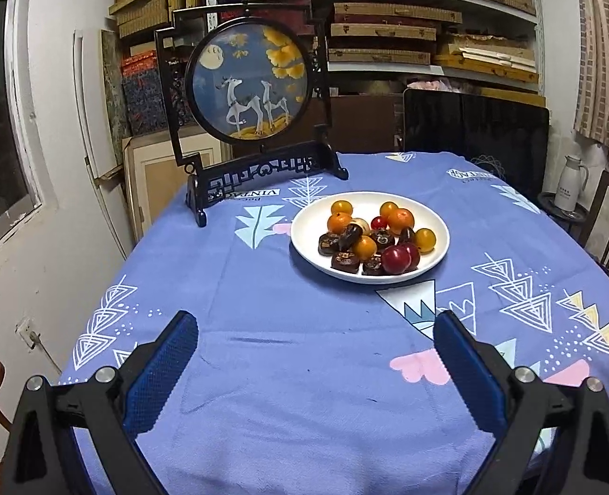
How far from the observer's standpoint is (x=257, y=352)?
0.313 metres

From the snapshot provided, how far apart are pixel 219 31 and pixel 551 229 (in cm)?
81.2

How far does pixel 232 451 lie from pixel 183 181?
1.428m

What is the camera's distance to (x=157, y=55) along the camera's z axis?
43.0 cm

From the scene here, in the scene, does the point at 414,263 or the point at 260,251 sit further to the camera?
the point at 260,251

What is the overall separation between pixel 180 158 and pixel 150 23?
1283 millimetres

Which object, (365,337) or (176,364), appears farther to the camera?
(365,337)

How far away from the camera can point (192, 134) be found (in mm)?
1316

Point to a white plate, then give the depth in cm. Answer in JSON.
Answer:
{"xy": [435, 227], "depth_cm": 45.8}

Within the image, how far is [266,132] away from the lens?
641 millimetres

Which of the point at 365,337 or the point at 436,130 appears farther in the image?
the point at 436,130

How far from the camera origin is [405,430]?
0.215 meters

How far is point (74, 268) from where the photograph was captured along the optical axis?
1054 millimetres

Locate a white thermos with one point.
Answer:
(571, 183)

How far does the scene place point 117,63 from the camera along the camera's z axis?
118.3cm

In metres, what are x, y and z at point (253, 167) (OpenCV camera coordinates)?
(-0.123, -0.189, 0.664)

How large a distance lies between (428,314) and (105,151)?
5.441ft

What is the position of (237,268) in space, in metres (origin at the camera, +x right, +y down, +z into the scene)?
(-0.106, 0.033, 0.451)

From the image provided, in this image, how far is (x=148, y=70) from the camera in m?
1.252
